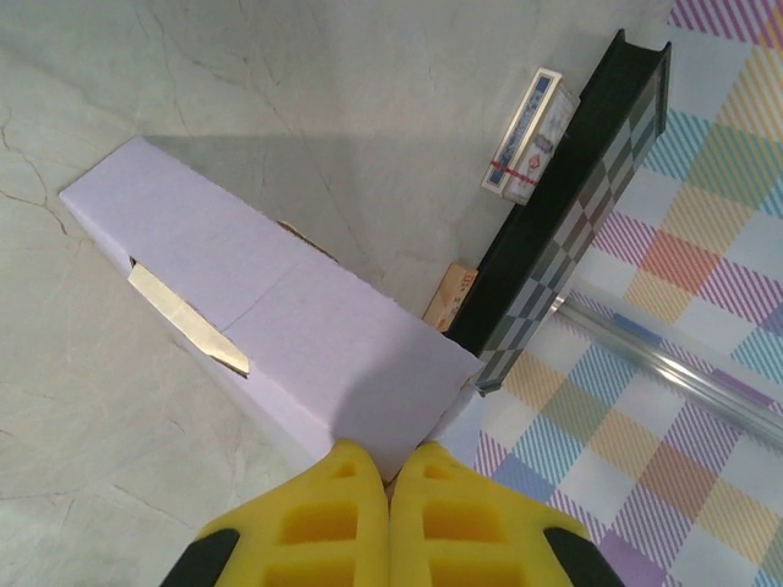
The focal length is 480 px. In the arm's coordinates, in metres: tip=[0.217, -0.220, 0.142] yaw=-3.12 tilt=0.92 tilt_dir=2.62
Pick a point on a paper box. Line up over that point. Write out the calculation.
Paper box: at (344, 363)
Spot straight below the gripper: (296, 396)
Error right in the image ≈ 0.011 m
Error up in the image ≈ 0.005 m
Image right, in the arm's axes = (cos(yaw), sin(yaw)) = (cos(-3.12), sin(-3.12)) = (-1.000, -0.022)
Image up, in the arm's axes = (-sin(yaw), cos(yaw)) = (0.022, -1.000)
Move = error right * image right + error up * image up = 0.011 * (-1.000, -0.022) + 0.005 * (0.022, -1.000) = (-0.011, -0.005) m
Goal = tip + move = (0.217, -0.220) + (-0.011, -0.005) = (0.206, -0.225) m
Length of the move = sqrt((-0.011)^2 + (-0.005)^2) = 0.012 m
Lined up to begin with (within 0.02 m)? 0.012 < 0.02, so yes
